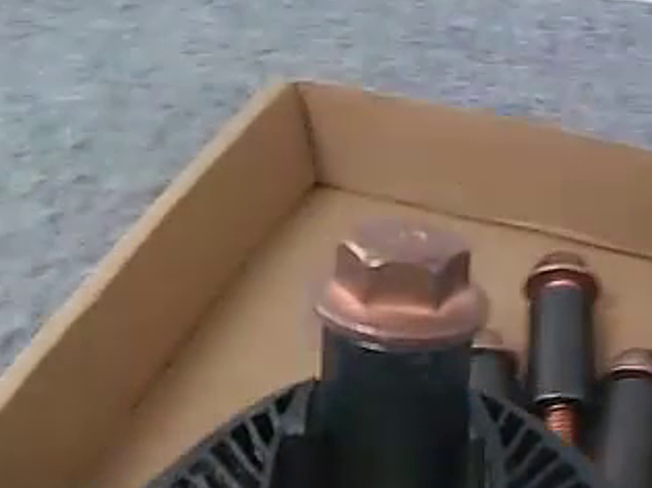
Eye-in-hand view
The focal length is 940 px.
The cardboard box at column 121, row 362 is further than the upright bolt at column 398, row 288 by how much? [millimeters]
148 mm.
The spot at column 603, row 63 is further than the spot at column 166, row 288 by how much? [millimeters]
75 mm.
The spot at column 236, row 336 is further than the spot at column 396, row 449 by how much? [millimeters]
162 mm.
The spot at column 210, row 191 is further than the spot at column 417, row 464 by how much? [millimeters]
162 mm.
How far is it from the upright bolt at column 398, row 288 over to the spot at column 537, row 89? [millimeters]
244 mm.
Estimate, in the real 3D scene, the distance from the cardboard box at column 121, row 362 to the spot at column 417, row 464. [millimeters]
156 mm.
